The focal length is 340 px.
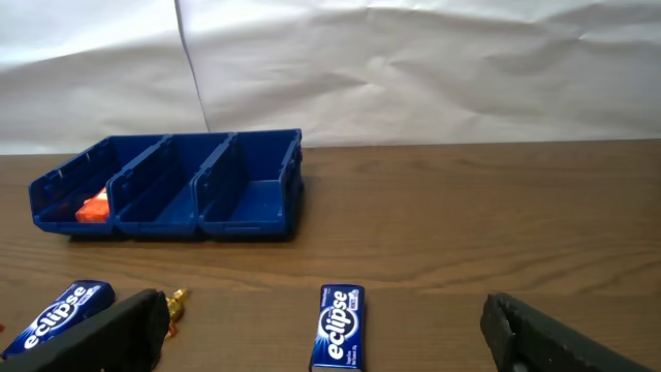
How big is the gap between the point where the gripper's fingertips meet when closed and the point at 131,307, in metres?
0.051

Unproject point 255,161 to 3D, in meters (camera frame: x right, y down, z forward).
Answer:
(-0.108, -0.041, 0.499)

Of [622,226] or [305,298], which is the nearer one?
[305,298]

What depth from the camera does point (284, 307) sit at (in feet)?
1.014

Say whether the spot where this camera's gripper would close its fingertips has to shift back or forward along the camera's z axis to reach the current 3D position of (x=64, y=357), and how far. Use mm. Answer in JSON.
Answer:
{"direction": "back", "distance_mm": 40}

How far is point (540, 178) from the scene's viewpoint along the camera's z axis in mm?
480

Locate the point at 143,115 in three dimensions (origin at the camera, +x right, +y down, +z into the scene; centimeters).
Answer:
(-32.6, -13.0, 59.2)

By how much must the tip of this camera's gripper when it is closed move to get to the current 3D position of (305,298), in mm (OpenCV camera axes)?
(-22, 72, 218)

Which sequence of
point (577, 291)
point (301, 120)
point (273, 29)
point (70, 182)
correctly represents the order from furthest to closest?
1. point (301, 120)
2. point (273, 29)
3. point (70, 182)
4. point (577, 291)

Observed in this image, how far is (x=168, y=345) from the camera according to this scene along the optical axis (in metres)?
0.281

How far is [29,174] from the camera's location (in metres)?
0.602

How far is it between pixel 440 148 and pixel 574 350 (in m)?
0.552

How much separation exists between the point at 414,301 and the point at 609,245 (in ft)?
0.743

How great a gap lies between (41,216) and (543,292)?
531 millimetres

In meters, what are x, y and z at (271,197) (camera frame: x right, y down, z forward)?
(-0.080, 0.012, 0.470)

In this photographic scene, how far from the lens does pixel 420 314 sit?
0.293 meters

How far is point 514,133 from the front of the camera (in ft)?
1.910

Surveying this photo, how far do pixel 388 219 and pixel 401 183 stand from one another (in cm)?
9.2

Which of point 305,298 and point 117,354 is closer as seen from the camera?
point 117,354

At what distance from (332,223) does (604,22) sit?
496 millimetres

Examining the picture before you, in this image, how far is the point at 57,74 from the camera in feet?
1.890

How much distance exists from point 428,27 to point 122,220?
18.82 inches

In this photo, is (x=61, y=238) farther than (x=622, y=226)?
Yes

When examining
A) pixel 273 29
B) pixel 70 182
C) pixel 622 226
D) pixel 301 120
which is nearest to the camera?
pixel 622 226

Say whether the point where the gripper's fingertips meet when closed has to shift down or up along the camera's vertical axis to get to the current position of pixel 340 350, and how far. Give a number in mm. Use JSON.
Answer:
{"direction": "down", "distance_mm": 82}

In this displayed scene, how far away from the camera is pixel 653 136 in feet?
1.871

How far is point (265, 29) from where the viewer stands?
0.496 m
